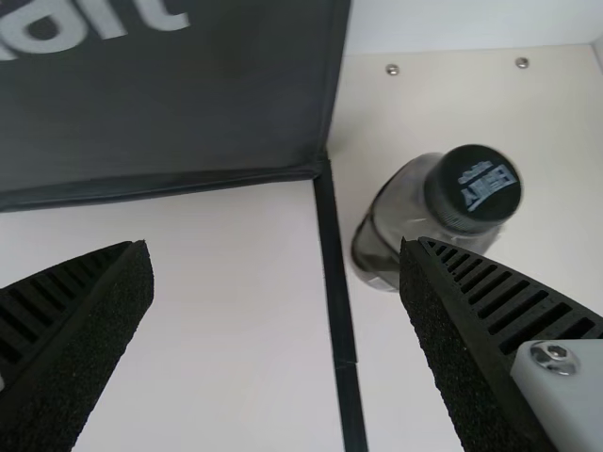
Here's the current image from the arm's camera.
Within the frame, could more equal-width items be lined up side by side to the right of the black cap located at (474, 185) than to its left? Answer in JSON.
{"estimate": "no"}
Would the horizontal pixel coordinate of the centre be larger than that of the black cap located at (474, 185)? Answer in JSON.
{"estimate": "no"}
